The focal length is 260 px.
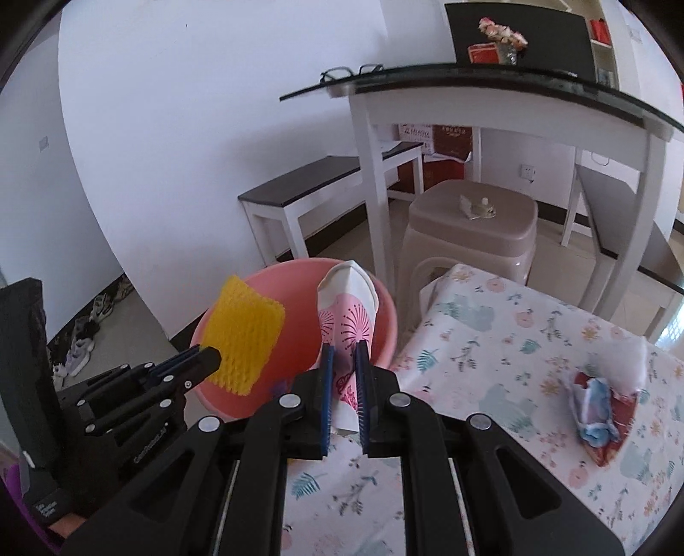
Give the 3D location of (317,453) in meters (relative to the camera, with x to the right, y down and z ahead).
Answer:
(-0.007, 0.049, 0.063)

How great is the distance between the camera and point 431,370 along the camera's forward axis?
0.23m

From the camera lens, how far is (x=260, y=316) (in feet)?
0.59

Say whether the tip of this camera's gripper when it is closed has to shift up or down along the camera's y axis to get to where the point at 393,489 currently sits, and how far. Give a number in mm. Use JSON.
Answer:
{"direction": "down", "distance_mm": 120}

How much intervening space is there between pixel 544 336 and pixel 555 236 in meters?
1.37

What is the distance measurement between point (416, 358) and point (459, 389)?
0.05 meters

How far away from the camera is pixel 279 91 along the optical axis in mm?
866

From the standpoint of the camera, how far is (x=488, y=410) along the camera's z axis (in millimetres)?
182

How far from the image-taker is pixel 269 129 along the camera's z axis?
916 mm

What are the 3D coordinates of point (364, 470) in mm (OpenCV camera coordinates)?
(17, 147, 167)

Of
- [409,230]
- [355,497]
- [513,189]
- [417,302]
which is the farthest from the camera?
[513,189]

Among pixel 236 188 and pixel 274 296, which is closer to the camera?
pixel 274 296

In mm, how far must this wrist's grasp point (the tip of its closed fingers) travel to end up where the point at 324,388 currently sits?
47

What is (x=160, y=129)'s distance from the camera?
0.60 m

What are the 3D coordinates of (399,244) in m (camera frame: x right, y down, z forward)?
(0.280, -0.186, 1.285)

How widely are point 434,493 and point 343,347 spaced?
8.1 centimetres

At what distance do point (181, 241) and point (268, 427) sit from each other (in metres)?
0.95

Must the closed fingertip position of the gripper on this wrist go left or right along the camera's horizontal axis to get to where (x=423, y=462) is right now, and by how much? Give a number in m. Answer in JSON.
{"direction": "right", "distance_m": 0.018}

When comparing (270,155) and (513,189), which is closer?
(270,155)

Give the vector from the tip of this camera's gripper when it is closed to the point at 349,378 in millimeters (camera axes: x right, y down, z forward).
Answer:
(2, 5, -21)

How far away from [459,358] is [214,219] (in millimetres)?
939

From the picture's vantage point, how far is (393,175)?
1.66 m

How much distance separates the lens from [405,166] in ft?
5.22

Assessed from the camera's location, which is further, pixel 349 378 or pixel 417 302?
pixel 417 302

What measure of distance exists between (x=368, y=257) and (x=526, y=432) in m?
1.14

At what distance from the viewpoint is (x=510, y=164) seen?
1241 mm

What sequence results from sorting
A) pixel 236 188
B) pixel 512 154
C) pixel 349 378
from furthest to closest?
pixel 512 154
pixel 236 188
pixel 349 378
